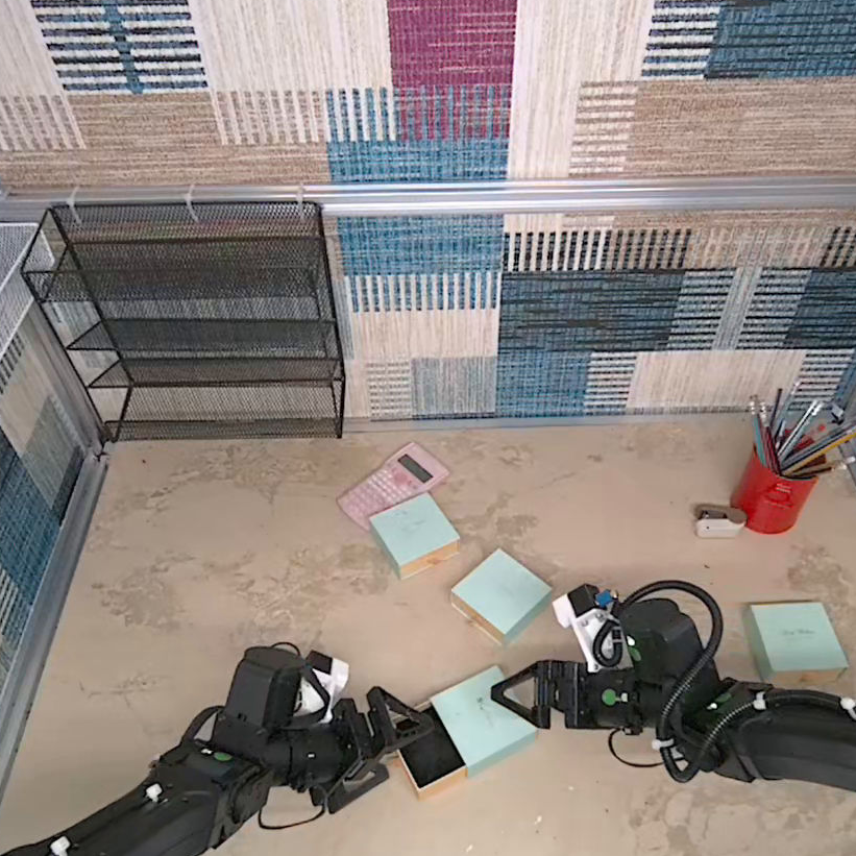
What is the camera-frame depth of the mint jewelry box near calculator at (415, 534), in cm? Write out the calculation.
Actual size ≈ 10.2 cm
Edges: (380, 549), (450, 519)
Size in the image = √((450 − 380)² + (549 − 519)²) = 76 px
Focal length ≈ 790 px
Depth = focal length × actual size ÷ size in the image = 790 × 10.2 ÷ 76 = 106.0 cm
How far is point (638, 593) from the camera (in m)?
0.833
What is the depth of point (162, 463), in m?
1.189
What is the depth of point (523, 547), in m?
1.081
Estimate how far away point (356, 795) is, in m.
0.829
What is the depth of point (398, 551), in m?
1.046
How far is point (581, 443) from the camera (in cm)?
121.1
